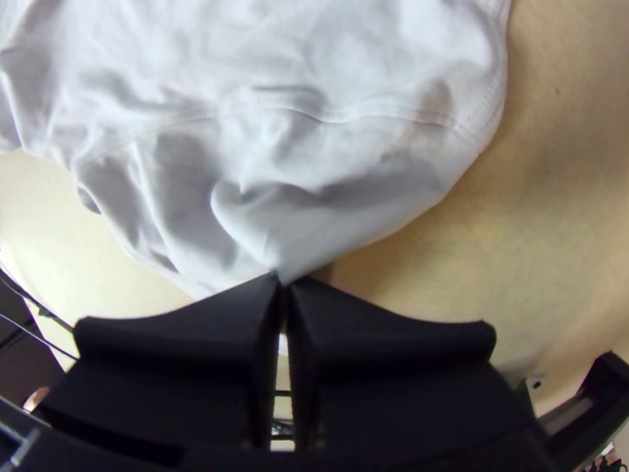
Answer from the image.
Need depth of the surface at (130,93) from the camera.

11.8 centimeters.

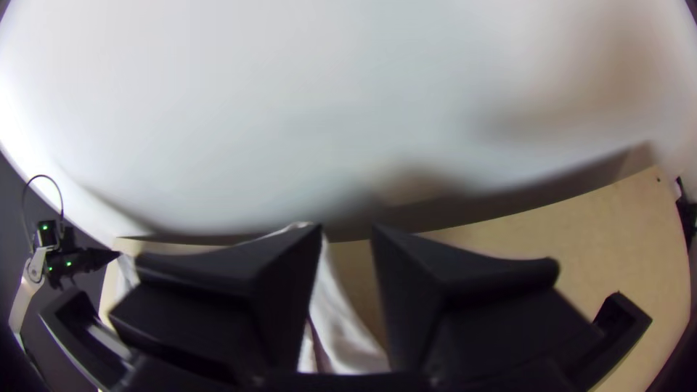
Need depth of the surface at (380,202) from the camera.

23.9 centimeters.

